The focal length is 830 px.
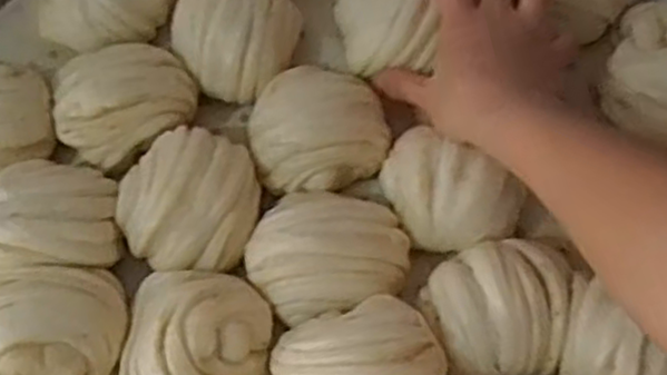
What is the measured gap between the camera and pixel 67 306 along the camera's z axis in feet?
1.626

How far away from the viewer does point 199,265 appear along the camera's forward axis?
20.83 inches

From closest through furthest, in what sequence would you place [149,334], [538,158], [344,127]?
1. [538,158]
2. [149,334]
3. [344,127]

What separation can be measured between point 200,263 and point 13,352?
0.412ft

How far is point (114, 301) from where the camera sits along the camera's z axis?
525 mm

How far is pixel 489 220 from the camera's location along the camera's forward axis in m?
0.532

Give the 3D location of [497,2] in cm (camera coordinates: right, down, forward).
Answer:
(10.7, -12.1, 55.3)

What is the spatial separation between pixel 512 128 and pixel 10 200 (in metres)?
0.314

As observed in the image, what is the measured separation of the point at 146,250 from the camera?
0.531 m

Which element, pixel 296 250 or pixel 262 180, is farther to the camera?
pixel 262 180

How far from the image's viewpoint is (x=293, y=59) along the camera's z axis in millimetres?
615

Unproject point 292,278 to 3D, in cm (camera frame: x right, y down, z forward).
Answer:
(-2.6, 5.7, 51.4)

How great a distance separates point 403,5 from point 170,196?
20.7cm

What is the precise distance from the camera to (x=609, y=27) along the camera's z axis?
618mm

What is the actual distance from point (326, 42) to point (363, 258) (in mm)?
193

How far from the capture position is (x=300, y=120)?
21.58 inches

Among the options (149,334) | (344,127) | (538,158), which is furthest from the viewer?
(344,127)

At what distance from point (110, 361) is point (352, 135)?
217mm

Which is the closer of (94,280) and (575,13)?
(94,280)

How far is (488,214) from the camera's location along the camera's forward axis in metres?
0.531

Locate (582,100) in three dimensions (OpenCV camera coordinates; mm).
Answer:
(182, -63, 617)

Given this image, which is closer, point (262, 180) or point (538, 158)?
point (538, 158)

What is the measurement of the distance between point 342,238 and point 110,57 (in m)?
0.212
